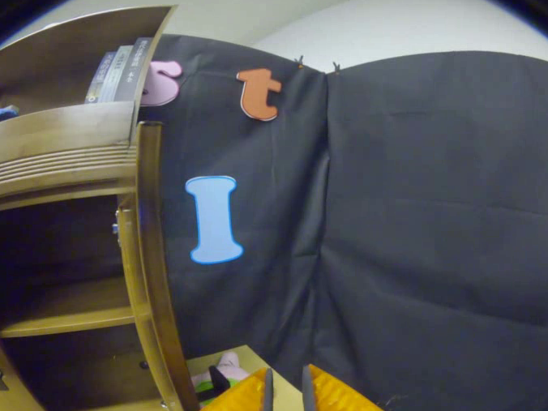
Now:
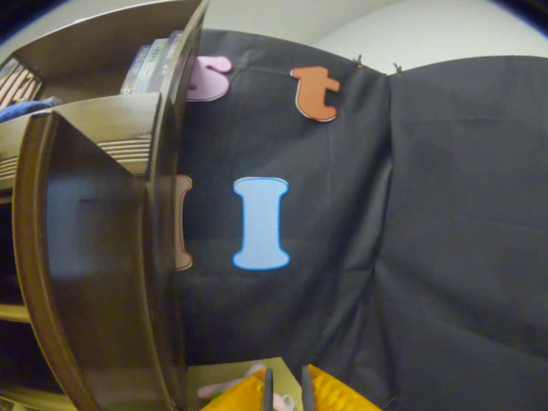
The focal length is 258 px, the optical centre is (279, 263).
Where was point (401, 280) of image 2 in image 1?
[347, 261]
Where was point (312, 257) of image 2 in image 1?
[263, 247]
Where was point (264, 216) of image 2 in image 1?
[216, 213]
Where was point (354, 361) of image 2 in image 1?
[314, 340]
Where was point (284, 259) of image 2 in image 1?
[237, 250]
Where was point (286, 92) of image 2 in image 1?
[232, 95]
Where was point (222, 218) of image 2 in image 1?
[177, 217]
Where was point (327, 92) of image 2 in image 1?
[270, 92]
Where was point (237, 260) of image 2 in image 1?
[195, 256]
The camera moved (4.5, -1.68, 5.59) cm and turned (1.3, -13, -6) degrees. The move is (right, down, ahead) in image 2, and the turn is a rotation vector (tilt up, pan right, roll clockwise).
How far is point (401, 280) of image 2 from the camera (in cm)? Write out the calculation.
Same point in image 1: (347, 261)
Lens distortion: too large to triangulate
Depth by eye ≈ 79.7 cm
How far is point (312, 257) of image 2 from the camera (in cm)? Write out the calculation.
Same point in image 1: (263, 247)
Lens distortion: small
With the camera's turn undone = (263, 247) rotated by (-1.3, 13, 6) degrees = (323, 254)
Parallax in x = 323 − 312 = 11 px
Pixels from centre = 323 − 279 = 44 px
Depth = (focal length × move right − pixels from centre × move ahead) / parallax = (258 × 4.5 − 44 × 5.59) / 11 = (1161 − 245.96) / 11 = 915.04 / 11 = 83.2 cm
